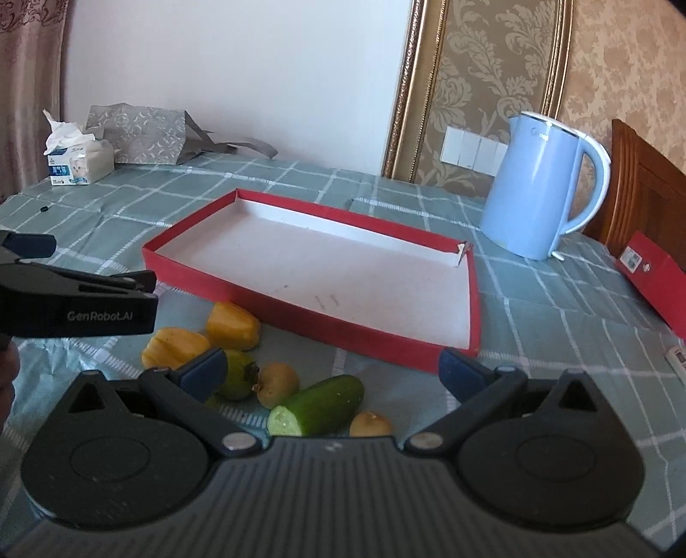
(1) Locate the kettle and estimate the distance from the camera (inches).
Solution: (540, 189), 16.4 in
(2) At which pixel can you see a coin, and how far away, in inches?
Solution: not in the image
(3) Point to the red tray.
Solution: (474, 301)
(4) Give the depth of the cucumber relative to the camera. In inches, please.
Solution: around 6.8 in
